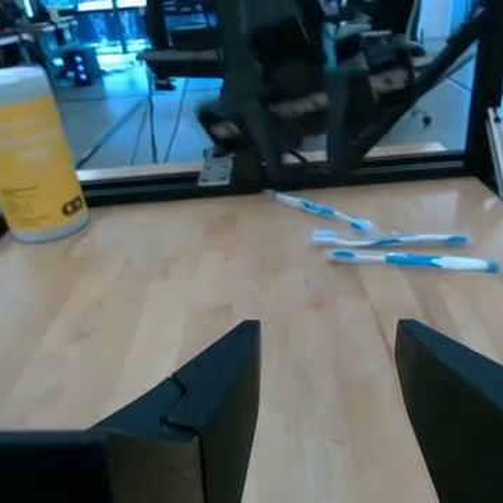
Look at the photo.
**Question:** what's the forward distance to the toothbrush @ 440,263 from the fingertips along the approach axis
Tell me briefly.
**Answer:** About 0.371 m.

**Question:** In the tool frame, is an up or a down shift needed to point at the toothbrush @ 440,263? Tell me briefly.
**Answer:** The gripper should go down.

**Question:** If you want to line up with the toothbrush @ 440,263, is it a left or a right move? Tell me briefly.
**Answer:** Right.

